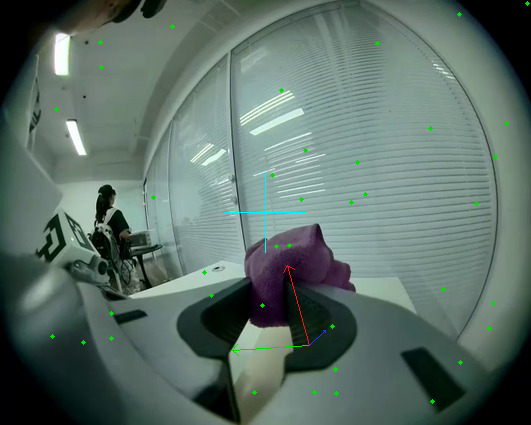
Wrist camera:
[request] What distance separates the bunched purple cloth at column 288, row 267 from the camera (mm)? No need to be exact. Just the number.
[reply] 100
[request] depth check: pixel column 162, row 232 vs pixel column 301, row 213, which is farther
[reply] pixel column 162, row 232
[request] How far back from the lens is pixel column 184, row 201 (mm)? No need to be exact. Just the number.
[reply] 964
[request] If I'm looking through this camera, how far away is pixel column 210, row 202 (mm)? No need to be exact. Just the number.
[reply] 733
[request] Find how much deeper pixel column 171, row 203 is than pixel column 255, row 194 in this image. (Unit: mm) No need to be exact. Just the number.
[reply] 605
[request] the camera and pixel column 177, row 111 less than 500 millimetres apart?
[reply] no
